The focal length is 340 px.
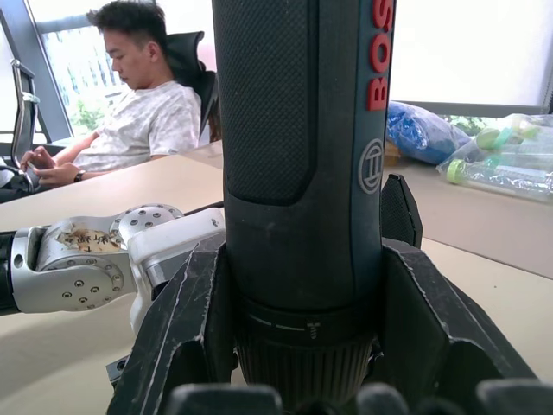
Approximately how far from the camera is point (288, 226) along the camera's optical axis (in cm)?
6.7

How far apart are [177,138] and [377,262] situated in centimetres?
102.0

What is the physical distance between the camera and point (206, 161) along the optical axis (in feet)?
2.533

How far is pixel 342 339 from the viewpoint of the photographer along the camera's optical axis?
7.5 centimetres

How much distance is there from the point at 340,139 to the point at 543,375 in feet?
0.822

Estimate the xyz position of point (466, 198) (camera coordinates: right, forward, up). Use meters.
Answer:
(0.260, 0.459, 0.006)

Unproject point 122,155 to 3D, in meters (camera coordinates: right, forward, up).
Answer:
(-0.486, 1.073, 0.151)

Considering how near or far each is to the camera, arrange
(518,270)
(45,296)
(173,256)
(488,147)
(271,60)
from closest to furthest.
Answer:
(271,60), (173,256), (45,296), (518,270), (488,147)

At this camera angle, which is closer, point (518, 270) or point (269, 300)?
point (269, 300)

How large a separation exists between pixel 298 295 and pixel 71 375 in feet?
0.876

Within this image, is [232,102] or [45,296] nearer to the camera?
[232,102]

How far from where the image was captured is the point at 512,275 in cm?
30.6

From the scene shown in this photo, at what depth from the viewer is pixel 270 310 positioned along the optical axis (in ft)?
0.243

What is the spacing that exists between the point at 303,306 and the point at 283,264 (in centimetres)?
1.0

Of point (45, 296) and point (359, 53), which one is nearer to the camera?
point (359, 53)

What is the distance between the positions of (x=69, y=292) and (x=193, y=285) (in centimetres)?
21.9

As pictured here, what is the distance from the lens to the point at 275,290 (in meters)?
0.072

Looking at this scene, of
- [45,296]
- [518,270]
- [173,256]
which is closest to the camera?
[173,256]

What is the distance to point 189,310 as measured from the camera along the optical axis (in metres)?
0.061

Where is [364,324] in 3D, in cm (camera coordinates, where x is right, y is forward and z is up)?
(2.0, 7.8, -2.8)

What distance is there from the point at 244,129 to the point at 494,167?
0.524 m

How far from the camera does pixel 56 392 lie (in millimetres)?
240

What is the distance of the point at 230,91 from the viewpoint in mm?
67
